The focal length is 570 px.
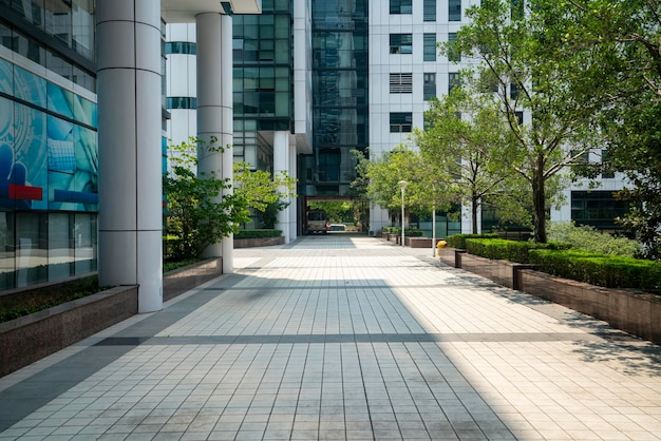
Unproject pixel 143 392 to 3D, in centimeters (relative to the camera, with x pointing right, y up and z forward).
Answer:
(-216, -199, 660)

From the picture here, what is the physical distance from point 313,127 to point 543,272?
4401cm

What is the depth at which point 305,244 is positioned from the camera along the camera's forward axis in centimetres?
4312

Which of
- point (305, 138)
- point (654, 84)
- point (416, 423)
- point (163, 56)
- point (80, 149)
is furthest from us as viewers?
point (305, 138)

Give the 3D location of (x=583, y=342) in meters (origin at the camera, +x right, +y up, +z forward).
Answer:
(4.00, -1.93, 9.08)

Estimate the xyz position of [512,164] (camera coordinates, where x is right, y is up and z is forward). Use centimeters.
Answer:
(557, 173, 1755)

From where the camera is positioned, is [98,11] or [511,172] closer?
[98,11]

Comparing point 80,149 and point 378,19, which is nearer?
point 80,149

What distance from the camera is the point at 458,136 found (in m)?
19.9

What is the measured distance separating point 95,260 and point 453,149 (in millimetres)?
13023

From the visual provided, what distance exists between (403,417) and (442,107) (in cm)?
1790

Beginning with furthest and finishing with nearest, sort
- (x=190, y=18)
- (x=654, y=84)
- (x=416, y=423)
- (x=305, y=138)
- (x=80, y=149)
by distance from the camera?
1. (x=305, y=138)
2. (x=190, y=18)
3. (x=80, y=149)
4. (x=654, y=84)
5. (x=416, y=423)

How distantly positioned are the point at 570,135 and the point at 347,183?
39.6m

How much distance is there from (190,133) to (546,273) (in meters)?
32.3

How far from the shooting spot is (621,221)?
1314 cm

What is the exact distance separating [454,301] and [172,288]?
22.9 feet

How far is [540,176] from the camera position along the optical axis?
17.3m

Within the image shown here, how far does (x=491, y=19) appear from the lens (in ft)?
57.8

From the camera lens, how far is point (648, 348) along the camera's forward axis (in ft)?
28.2

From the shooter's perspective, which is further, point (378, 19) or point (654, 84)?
point (378, 19)

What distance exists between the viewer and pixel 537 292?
46.5 ft

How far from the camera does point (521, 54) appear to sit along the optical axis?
51.5ft

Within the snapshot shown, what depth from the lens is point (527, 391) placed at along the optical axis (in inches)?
256
